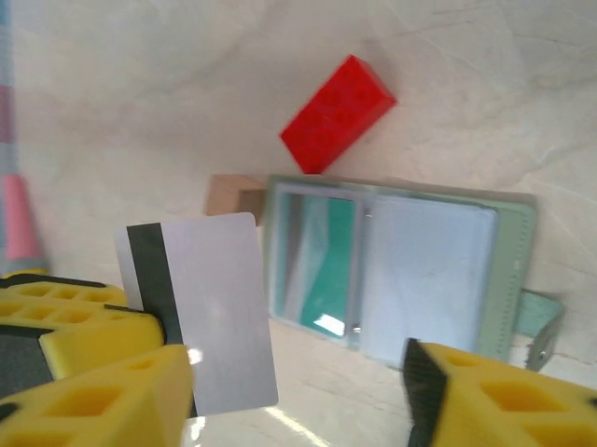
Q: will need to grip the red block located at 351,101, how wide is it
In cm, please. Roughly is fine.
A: 3 cm
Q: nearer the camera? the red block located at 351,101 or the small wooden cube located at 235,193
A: The red block
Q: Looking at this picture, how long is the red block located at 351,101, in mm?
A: 64 mm
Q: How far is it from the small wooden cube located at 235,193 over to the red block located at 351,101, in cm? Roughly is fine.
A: 9 cm
